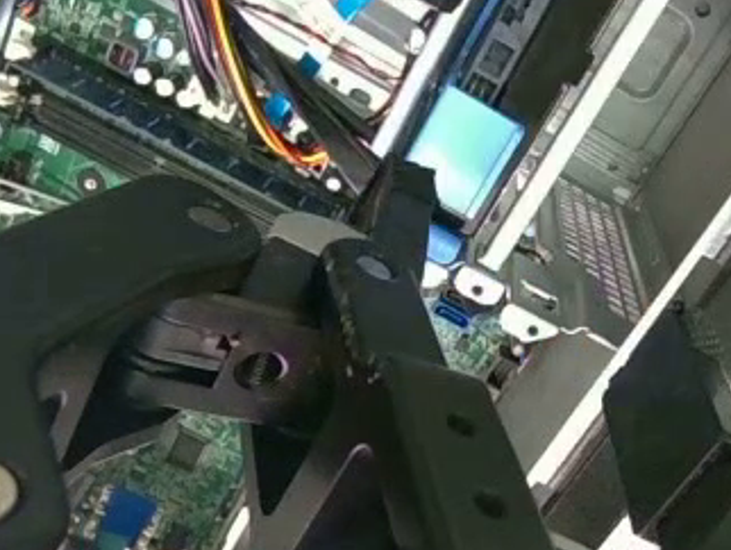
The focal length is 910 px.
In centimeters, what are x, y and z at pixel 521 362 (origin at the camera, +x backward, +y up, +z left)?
(-38.4, -3.8, -6.7)

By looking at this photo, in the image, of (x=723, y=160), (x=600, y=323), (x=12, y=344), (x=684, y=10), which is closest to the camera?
(x=12, y=344)

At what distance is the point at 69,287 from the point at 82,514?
400 millimetres

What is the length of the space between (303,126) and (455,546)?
0.28 meters

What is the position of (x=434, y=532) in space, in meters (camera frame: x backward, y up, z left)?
(-0.072, -0.021, -0.006)

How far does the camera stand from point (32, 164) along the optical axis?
1.294ft

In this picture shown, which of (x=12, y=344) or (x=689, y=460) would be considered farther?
(x=689, y=460)

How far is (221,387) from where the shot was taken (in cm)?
10.5

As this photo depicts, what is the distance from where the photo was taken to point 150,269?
95mm

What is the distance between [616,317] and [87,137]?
0.23m

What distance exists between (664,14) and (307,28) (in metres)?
0.14

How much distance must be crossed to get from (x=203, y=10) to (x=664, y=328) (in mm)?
207

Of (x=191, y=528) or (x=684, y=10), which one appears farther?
(x=191, y=528)

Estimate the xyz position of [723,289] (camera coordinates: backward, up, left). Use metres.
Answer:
(-0.204, -0.003, -0.084)

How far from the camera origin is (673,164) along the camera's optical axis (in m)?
0.34

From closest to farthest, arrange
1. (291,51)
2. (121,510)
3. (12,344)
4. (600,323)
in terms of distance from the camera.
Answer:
(12,344) → (600,323) → (291,51) → (121,510)

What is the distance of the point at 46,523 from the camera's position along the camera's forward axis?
0.213 ft

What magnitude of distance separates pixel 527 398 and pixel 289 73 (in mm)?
148

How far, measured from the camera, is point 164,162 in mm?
371

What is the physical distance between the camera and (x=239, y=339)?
0.10 m

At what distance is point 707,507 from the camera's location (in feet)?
0.37

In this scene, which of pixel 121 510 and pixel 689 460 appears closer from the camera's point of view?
pixel 689 460

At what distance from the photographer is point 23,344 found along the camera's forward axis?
0.08 meters
